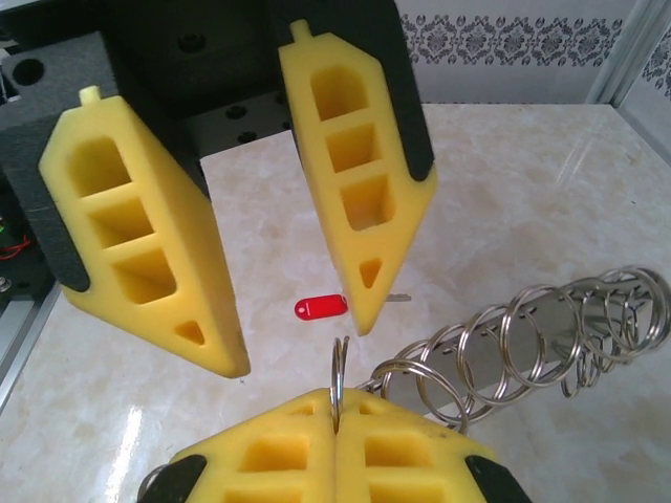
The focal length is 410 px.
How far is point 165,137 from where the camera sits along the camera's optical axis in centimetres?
10.3

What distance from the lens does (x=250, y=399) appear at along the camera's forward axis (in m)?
0.316

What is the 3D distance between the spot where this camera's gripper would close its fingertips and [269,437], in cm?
2.6

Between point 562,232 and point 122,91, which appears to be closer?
point 122,91

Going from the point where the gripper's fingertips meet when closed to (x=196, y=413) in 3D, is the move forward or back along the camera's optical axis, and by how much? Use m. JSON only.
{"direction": "forward", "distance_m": 0.215}

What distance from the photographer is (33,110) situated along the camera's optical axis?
7.9 centimetres

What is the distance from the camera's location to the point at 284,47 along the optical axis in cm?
8.2

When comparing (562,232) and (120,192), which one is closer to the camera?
(120,192)

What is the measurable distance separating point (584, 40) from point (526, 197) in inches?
13.36

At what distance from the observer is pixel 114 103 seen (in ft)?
0.261

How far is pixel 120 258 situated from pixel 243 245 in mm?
344

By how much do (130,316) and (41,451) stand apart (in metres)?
0.290

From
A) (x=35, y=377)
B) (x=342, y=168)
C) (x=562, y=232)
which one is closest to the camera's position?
(x=342, y=168)

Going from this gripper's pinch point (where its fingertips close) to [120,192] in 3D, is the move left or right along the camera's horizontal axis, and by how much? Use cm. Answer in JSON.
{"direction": "left", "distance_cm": 4.3}

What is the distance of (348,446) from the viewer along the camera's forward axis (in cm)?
6.6

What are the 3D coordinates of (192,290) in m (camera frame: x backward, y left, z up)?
(-0.085, 0.029, -0.007)

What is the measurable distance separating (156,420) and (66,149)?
27.8cm

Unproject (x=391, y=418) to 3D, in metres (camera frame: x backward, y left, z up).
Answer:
(-0.076, -0.010, -0.030)

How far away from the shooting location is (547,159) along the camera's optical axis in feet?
1.770

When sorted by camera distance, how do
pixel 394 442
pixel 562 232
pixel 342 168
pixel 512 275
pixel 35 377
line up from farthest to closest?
pixel 562 232 → pixel 512 275 → pixel 35 377 → pixel 342 168 → pixel 394 442

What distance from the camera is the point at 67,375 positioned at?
324 millimetres

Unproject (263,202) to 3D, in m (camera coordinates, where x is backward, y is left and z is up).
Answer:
(-0.466, 0.081, 0.060)

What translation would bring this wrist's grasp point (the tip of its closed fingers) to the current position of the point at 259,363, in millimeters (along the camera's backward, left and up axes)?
(-243, 63, -52)

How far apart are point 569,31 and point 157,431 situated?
747 mm

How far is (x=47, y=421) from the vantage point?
0.985ft
